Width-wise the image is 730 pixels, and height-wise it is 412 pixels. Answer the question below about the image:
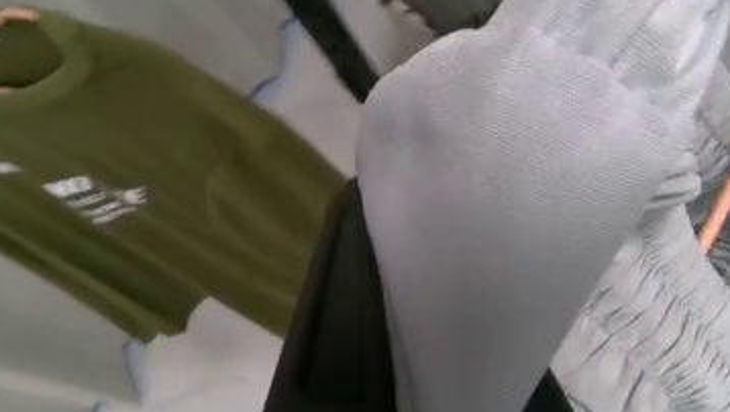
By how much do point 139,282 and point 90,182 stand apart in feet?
0.491

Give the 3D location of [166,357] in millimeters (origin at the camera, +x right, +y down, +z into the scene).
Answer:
(-434, 332, 1416)

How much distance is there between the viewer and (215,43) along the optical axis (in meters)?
1.444

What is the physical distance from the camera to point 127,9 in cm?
122.1

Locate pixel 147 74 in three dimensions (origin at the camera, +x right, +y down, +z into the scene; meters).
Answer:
(-0.147, -0.089, 0.440)

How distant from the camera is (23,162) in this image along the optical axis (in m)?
0.467

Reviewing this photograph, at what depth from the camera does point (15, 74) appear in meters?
0.409

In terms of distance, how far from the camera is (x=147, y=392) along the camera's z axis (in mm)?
1398

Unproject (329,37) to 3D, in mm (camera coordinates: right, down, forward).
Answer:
(-42, -195, 768)

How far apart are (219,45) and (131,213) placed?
994 millimetres

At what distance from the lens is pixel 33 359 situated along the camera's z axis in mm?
1179

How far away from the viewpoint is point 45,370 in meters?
1.202

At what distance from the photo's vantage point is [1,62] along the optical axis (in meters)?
0.400

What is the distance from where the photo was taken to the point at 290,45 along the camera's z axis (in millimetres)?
1660

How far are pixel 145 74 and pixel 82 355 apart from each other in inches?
40.54
